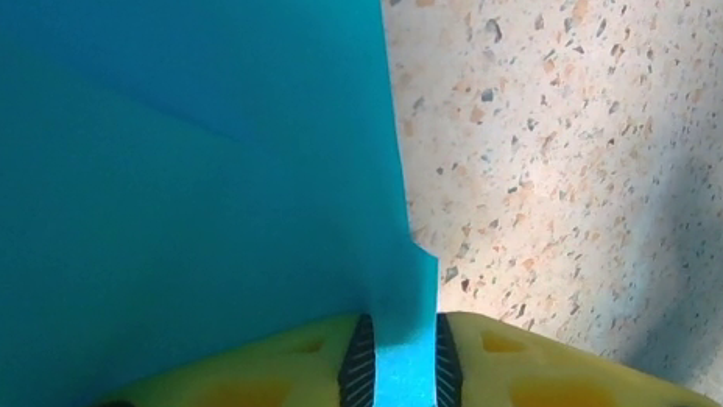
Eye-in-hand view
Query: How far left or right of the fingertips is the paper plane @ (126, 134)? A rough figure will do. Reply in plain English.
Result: The left/right gap between the gripper fingers and the paper plane @ (126, 134) measures 3 cm left.
